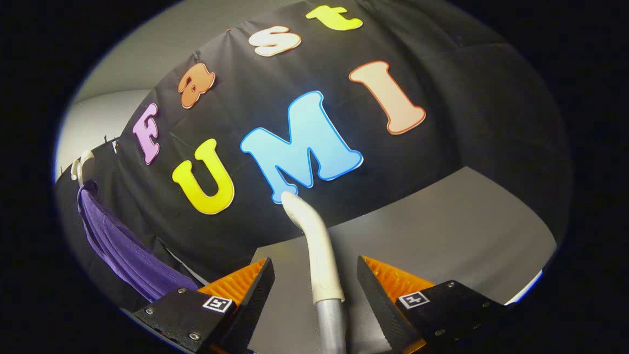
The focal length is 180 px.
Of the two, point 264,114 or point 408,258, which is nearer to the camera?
point 408,258

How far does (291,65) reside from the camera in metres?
0.518

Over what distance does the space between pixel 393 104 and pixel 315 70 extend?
0.970ft

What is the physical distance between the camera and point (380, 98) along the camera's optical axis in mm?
508

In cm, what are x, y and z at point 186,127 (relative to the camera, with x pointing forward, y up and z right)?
(60.6, 25.9, -55.7)

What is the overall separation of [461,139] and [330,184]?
54.5 cm

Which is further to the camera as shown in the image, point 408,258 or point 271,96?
point 271,96

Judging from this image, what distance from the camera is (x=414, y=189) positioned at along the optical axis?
21.98 inches

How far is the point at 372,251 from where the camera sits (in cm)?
22.9

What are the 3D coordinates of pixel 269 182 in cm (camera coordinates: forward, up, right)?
(61.8, -2.0, -15.8)

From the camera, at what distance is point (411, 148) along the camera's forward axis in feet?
1.748

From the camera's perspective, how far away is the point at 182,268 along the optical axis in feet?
2.034

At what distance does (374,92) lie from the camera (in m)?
0.506

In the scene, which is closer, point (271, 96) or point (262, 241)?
point (271, 96)

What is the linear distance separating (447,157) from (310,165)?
50.6cm

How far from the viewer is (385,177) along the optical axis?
562 mm

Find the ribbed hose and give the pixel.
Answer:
[333,329]

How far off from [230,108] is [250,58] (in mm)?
257
